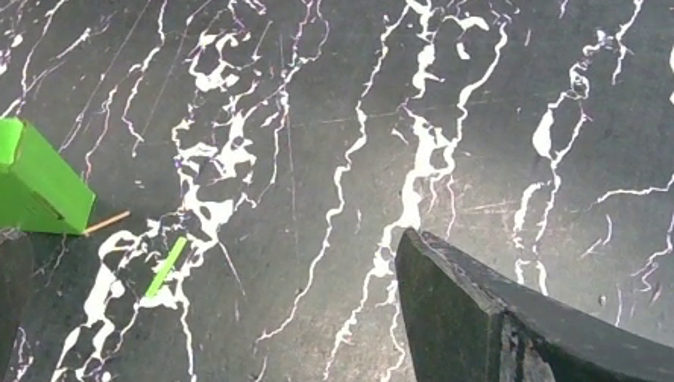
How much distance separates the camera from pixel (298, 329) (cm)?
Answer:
Around 31.5 cm
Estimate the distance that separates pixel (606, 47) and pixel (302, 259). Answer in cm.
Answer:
Around 20.0 cm
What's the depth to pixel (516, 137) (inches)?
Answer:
Around 13.9 in
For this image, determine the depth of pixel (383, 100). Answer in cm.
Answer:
Around 36.4 cm
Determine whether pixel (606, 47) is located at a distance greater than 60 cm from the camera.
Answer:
No
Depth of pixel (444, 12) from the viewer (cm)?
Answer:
Around 38.6 cm
